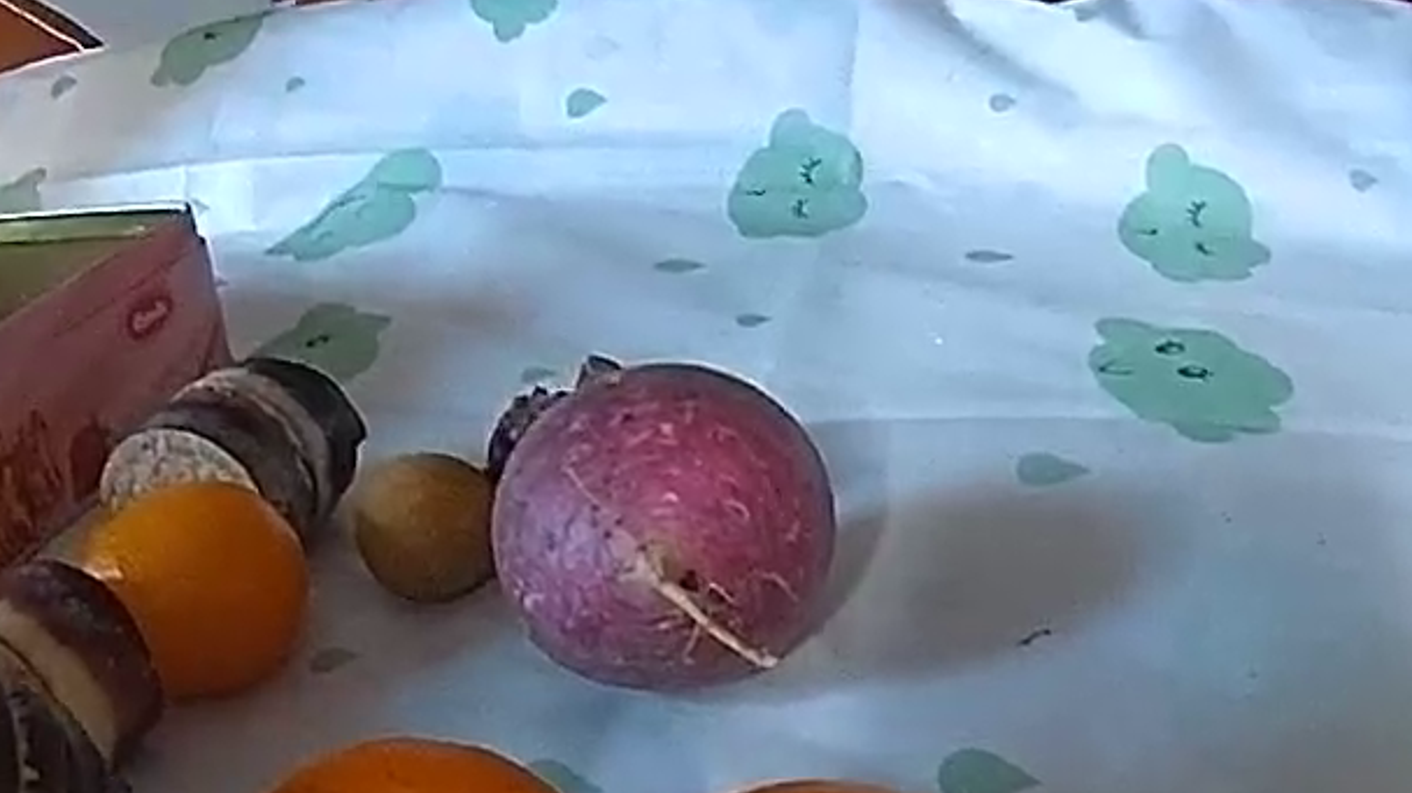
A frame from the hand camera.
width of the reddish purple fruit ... 0.051 m
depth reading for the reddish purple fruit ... 0.198 m
